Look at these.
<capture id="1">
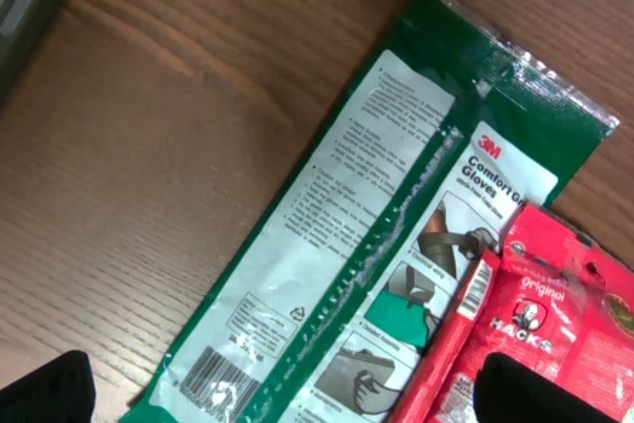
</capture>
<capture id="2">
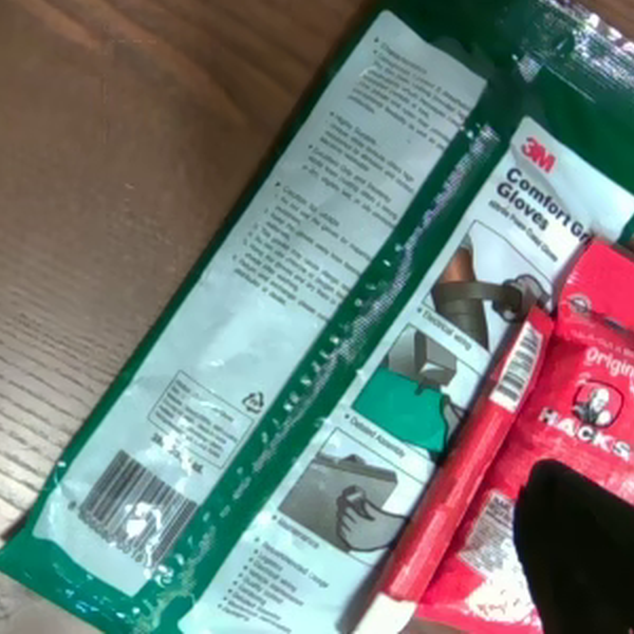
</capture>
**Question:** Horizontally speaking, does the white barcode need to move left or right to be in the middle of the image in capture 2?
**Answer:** Right.

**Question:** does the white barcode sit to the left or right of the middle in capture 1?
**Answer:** Left.

